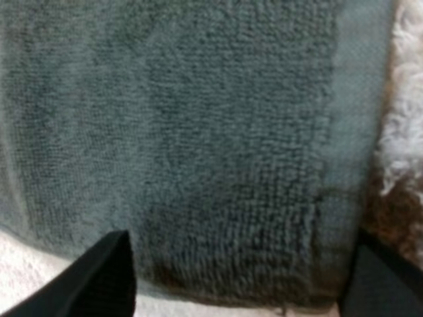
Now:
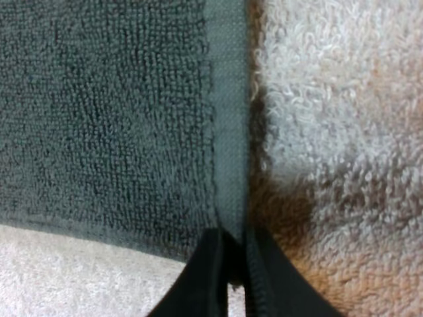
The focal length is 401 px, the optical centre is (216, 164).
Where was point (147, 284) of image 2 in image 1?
out of view
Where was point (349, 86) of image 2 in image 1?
out of view
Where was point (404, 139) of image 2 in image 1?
out of view
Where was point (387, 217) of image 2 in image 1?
out of view
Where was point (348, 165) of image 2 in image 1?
out of view
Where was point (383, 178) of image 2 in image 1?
out of view
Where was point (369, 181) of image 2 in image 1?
out of view
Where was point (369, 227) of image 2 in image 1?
out of view
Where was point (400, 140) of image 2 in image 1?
out of view
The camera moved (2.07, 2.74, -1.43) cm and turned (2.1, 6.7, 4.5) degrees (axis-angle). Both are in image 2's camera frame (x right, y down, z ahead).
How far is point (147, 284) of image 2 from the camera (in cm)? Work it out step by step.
Match in image 1: out of view, so can't triangulate
Depth: about 15.8 cm
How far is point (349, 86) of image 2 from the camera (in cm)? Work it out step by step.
Match in image 1: out of view, so can't triangulate
Depth: about 11.1 cm
